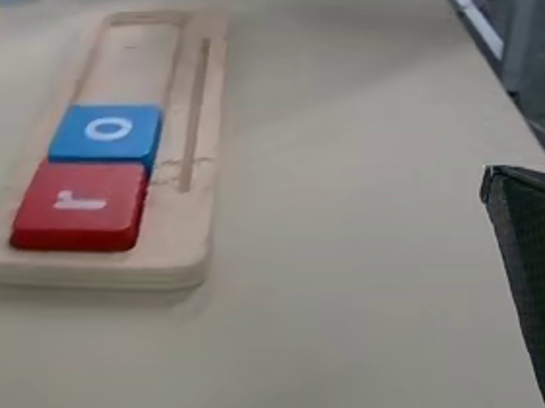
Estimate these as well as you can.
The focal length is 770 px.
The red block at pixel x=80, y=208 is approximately 31 mm in width.
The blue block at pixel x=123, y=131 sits 221 mm from the camera.
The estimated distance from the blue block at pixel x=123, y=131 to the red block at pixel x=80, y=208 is 37 mm.
